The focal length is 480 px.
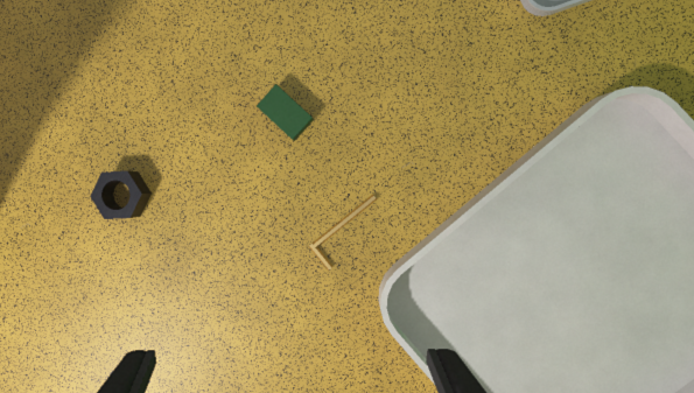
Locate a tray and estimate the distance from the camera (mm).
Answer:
[603,285], 390 mm

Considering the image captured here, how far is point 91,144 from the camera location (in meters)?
0.394

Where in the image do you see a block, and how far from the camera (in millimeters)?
[285, 112], 377 millimeters

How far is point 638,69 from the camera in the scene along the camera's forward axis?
38.9 centimetres

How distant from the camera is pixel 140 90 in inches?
15.46

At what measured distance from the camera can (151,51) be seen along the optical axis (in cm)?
39.2

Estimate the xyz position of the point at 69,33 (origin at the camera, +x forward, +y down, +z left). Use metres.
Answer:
(0.392, -0.140, 0.238)

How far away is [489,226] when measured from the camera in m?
0.390

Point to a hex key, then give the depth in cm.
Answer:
(336, 229), 38.9 cm

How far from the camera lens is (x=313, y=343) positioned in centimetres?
39.7

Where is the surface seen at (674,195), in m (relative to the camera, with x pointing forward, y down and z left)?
(0.388, -0.001, -0.242)

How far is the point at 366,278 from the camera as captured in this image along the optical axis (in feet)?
1.295

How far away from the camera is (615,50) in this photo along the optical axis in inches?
15.29

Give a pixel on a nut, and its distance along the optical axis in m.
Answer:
(107,195), 0.385 m

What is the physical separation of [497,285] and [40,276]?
15.16 inches

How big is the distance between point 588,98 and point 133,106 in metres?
0.363

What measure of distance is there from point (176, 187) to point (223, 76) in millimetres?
100

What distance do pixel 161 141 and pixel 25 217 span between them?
0.141 m
